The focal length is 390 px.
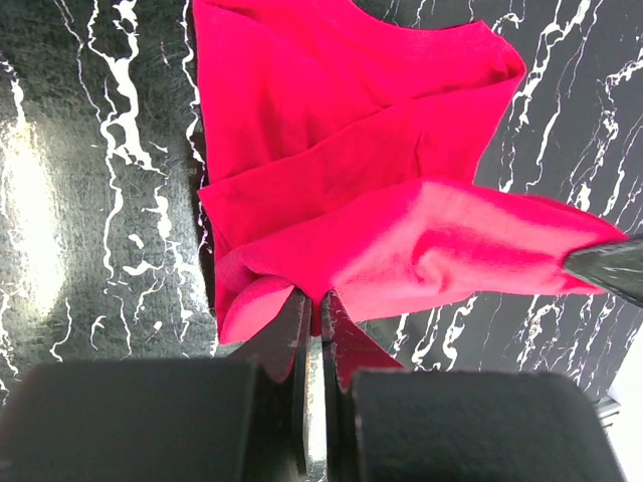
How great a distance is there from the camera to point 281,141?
0.260 meters

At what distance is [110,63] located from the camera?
213 mm

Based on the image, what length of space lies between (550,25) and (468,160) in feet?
0.428

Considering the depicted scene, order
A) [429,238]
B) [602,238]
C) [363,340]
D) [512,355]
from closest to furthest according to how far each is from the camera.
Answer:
[363,340] → [429,238] → [602,238] → [512,355]

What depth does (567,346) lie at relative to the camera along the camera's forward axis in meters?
0.541

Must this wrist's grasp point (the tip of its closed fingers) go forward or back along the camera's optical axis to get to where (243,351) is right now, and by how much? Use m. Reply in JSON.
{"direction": "back", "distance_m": 0.065}

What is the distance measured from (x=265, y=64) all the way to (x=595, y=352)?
62.7 centimetres

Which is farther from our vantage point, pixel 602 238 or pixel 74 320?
pixel 74 320

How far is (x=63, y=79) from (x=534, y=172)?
38.6cm

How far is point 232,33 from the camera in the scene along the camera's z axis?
8.85 inches

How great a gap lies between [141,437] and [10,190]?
25.2 cm

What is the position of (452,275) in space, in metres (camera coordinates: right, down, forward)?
(0.068, 0.016, 0.206)

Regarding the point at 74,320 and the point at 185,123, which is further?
the point at 74,320

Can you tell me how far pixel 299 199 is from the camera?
273 millimetres

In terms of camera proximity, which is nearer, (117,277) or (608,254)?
(608,254)

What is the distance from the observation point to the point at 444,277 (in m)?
0.205

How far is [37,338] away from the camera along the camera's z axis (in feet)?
0.837

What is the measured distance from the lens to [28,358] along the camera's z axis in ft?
0.846

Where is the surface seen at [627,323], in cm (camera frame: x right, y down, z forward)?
(46.2, 12.0, 58.7)

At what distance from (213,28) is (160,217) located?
0.392 feet

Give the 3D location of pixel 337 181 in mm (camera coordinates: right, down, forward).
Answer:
(10, -45, 279)

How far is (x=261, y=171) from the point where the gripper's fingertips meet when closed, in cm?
13.5

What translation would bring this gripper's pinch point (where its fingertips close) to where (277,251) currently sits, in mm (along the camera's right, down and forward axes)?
(-17, -16, 19)

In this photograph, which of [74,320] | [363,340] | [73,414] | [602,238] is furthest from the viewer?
[74,320]

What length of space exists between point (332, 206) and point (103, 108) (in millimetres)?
152

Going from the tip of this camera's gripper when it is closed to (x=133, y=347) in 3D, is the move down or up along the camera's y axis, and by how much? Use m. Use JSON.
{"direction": "down", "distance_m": 0.056}

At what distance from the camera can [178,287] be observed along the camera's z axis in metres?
0.280
